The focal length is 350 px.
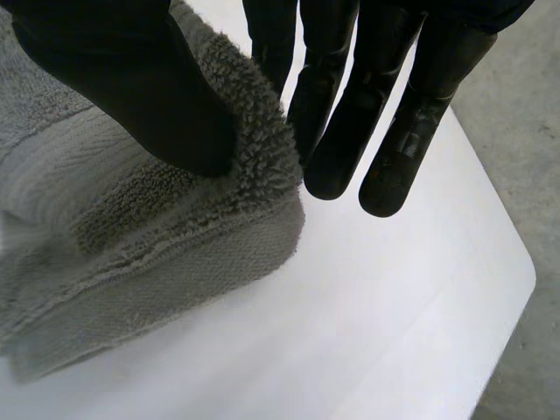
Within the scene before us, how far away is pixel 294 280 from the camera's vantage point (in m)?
0.303

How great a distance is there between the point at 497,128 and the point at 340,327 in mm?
493

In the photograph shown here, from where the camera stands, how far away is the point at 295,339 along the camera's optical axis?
0.284 m

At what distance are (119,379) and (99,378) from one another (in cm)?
1.1

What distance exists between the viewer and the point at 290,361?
0.899 ft

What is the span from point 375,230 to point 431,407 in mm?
191

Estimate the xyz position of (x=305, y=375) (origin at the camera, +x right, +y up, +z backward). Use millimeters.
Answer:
(23, -137, -278)

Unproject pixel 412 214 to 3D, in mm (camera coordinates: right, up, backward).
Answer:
(173, -10, -440)

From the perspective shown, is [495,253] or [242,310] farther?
[495,253]

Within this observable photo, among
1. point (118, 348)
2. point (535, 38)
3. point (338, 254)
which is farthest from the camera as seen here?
point (535, 38)

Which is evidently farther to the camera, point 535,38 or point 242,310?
point 535,38

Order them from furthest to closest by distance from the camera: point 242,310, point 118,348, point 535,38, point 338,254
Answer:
point 535,38 > point 338,254 > point 242,310 > point 118,348

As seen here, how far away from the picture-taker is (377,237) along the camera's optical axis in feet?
1.268

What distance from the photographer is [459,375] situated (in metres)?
0.397

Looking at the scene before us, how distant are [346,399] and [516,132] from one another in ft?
1.743

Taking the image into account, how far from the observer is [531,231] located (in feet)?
1.989

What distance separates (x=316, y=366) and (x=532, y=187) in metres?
0.529

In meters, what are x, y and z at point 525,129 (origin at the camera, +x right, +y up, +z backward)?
(0.411, 0.128, -0.565)

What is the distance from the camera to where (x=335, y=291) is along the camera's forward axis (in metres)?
0.325

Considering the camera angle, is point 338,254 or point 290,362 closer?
point 290,362

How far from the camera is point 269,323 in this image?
27.5 centimetres

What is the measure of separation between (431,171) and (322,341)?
1.078 feet

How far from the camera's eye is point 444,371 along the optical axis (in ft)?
1.253
